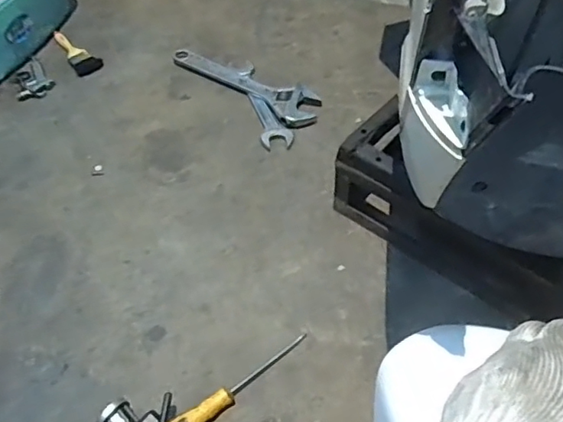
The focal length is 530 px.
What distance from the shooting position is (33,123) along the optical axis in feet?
3.642

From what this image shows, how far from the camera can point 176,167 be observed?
102.4cm

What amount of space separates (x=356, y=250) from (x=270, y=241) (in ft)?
0.481

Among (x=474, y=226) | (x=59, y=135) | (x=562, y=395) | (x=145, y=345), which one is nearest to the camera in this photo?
(x=562, y=395)

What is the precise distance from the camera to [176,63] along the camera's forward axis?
122.7 cm

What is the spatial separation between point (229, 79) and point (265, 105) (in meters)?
0.125

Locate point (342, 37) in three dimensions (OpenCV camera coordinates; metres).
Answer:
(0.149, -0.425, 1.296)

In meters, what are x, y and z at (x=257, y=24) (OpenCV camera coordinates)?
(-0.060, -0.468, 1.334)

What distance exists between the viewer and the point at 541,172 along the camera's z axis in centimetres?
50.5

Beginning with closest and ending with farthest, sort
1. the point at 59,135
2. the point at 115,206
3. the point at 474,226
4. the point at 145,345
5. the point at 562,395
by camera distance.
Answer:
1. the point at 562,395
2. the point at 474,226
3. the point at 145,345
4. the point at 115,206
5. the point at 59,135

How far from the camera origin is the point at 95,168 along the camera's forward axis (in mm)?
1024

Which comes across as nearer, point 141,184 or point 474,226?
point 474,226

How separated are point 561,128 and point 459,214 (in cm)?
12.6

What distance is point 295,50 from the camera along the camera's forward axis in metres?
1.259

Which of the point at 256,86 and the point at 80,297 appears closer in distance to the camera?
the point at 80,297

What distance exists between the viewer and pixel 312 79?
47.31 inches

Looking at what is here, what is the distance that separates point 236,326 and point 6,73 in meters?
0.834

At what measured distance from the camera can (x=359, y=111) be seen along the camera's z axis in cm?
111.7

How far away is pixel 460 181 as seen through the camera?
513 mm

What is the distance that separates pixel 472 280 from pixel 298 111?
48.7cm

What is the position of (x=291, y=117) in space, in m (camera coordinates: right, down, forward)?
(0.021, -0.192, 1.087)

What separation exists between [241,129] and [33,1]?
583 millimetres

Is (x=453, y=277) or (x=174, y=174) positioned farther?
(x=174, y=174)
